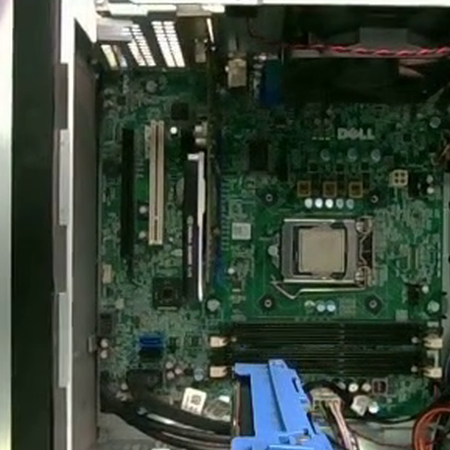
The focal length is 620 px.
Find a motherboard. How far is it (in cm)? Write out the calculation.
Position in the image: (270, 229)
Edges: (100, 239), (441, 239)
Span in pixels = 441 - 100 = 341 px
True span ≈ 24.1 cm
Depth = focal length × true span / span in pixels = 620 × 24.1 / 341 = 43.8 cm
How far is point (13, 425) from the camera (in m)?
0.28
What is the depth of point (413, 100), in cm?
38.5
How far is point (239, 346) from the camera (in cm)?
43.0
